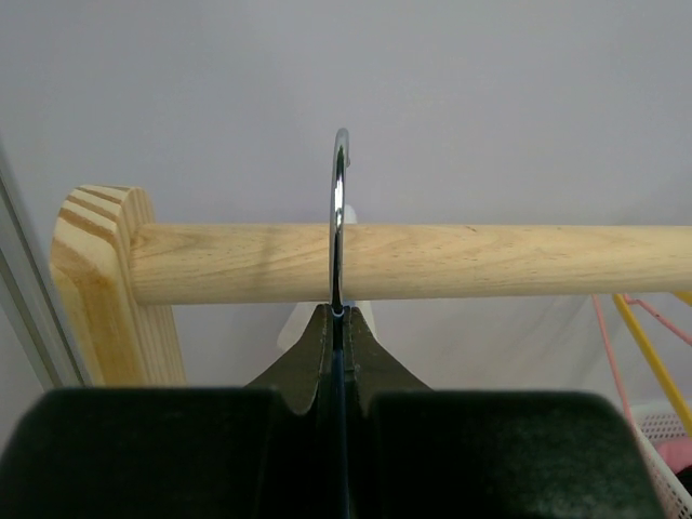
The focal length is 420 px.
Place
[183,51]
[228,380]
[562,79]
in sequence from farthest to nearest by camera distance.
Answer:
[228,380] > [562,79] > [183,51]

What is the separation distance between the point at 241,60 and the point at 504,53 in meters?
0.21

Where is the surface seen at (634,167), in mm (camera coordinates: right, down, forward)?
(287, -96, 417)

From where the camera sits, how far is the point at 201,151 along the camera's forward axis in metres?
0.35

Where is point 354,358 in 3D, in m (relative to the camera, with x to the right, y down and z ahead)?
(0.001, 0.022, 0.096)

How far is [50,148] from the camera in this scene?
0.33 metres

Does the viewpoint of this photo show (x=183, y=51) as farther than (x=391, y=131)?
No

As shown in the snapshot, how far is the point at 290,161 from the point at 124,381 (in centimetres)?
25.4

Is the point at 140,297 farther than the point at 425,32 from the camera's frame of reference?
No

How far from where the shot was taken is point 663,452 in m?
0.68

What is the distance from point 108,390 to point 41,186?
0.39 metres

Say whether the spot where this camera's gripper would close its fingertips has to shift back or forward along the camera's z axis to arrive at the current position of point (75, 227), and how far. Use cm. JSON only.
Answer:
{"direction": "back", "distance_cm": 2.8}

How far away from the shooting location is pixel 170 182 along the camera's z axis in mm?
356

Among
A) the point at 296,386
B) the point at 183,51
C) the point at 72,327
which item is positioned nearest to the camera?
the point at 296,386

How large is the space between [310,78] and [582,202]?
0.992ft

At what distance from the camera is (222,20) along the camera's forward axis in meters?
0.29

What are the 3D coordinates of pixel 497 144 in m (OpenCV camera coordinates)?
(0.137, -0.108, 0.382)

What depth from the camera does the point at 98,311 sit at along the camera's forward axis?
0.416 ft

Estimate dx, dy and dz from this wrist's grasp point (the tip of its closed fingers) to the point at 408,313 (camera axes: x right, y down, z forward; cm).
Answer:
(7.0, 3.7, 33.0)

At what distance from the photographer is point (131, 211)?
0.444 ft

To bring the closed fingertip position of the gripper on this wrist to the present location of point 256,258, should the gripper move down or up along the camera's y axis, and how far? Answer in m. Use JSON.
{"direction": "up", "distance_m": 0.021}

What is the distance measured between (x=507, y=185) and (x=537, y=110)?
0.235 ft

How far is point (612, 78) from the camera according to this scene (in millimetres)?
362

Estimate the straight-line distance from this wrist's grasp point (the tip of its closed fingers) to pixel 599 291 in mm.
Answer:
105

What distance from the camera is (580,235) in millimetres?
163

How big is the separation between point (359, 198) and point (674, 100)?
303 mm

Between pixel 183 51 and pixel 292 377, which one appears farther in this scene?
pixel 183 51
